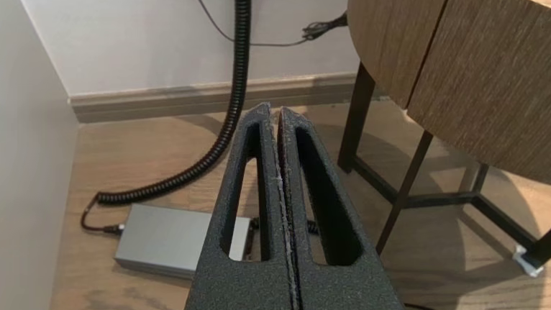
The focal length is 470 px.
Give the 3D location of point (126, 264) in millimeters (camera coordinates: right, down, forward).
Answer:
(-247, 180, 768)

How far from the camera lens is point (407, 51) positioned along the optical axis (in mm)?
390

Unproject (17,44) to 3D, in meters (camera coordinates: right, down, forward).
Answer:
(-0.410, -0.175, 0.710)

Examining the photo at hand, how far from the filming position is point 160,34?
2.736 feet

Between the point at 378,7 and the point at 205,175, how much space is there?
0.592m

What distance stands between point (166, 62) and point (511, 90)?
68.6cm

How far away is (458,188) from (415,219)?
0.107m

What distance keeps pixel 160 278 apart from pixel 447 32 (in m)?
0.614

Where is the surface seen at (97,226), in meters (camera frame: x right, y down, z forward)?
(-0.329, 0.131, 0.850)

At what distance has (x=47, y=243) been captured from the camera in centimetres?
76.6

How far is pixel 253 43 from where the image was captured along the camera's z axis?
885mm

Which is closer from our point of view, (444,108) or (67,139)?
(444,108)

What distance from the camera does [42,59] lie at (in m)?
0.804

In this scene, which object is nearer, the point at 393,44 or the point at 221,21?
the point at 393,44

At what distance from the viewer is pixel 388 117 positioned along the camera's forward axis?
1032mm

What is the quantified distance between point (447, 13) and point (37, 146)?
672 millimetres

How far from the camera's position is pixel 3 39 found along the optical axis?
2.160 feet

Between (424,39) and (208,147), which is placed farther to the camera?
(208,147)

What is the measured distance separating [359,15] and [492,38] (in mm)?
143

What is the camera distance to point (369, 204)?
907 mm

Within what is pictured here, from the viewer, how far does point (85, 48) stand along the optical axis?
84.2 cm
